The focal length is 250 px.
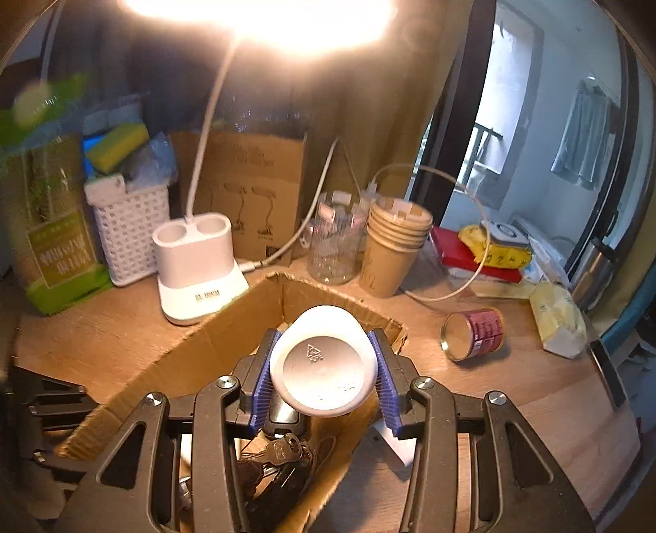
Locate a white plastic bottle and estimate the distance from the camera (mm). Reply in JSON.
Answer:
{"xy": [323, 361], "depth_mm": 91}

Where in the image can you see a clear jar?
[332, 245]

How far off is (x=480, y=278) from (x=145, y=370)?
1.494ft

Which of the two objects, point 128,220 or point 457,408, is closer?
point 457,408

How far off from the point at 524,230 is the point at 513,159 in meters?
0.646

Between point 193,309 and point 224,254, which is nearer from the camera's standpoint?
point 193,309

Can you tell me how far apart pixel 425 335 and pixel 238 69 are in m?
0.432

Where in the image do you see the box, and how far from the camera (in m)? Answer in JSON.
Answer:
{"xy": [230, 323], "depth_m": 0.188}

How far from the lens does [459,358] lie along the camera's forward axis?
236 mm

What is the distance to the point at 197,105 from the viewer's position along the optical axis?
292 millimetres

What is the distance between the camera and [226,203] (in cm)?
28.9

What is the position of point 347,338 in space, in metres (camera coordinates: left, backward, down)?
(-0.009, -0.089, 0.026)

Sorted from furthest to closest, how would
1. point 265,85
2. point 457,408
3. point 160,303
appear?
point 265,85 > point 160,303 > point 457,408

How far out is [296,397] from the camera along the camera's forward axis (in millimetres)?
87

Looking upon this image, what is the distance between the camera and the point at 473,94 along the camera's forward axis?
355 mm

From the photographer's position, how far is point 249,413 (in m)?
0.067

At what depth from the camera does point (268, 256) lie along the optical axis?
33.1 centimetres

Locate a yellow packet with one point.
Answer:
(557, 320)

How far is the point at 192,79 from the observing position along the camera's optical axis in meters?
0.267

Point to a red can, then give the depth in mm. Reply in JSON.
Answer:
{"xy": [471, 332], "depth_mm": 221}

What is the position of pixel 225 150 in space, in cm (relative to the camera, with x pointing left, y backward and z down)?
(10.6, -23.6, -12.6)

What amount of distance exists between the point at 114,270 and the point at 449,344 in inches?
16.05
